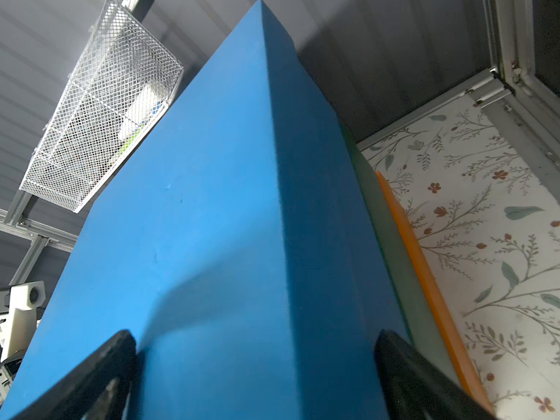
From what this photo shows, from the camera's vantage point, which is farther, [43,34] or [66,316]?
[43,34]

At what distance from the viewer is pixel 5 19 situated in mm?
345

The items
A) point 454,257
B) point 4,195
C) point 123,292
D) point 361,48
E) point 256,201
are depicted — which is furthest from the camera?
point 4,195

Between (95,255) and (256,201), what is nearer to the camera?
(256,201)

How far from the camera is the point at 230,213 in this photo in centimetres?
9.4

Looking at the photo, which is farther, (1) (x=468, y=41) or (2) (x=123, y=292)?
(1) (x=468, y=41)

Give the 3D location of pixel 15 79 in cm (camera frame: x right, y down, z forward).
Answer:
(-49.3, -22.7, 41.4)

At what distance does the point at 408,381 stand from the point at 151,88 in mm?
409

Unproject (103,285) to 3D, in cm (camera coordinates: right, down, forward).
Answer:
(-11.1, 4.4, 14.7)

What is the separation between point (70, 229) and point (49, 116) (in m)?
0.473

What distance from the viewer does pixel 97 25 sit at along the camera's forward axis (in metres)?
0.324

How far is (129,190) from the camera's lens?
0.666 ft

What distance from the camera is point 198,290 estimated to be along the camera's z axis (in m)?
0.087

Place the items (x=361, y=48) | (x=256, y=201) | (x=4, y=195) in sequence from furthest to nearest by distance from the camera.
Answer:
(x=4, y=195) → (x=361, y=48) → (x=256, y=201)

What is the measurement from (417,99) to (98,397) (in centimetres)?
60.3

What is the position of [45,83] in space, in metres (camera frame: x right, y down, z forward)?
(-0.440, -0.221, 0.422)

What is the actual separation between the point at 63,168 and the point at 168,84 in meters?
0.261

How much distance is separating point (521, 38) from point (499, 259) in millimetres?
313

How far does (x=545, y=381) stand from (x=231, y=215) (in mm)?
366

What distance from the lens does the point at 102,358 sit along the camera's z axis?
0.243ft

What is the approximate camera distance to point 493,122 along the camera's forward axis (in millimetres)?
403

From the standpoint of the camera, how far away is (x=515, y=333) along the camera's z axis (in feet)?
0.969

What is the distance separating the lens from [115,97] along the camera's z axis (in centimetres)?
34.5
